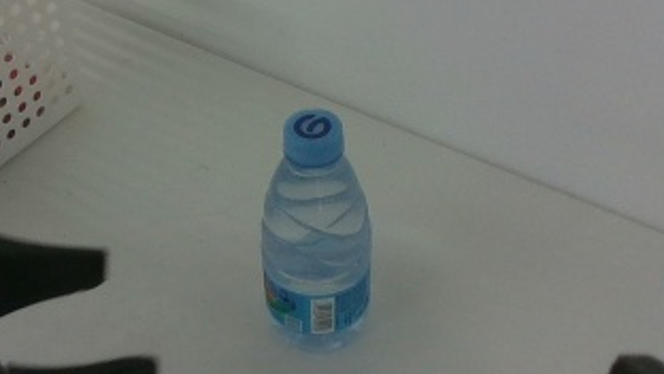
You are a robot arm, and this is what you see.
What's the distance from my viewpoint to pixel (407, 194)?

0.699m

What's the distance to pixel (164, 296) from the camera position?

0.624m

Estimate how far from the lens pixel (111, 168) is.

0.710m

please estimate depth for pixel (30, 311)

0.611m

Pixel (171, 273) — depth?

0.640m

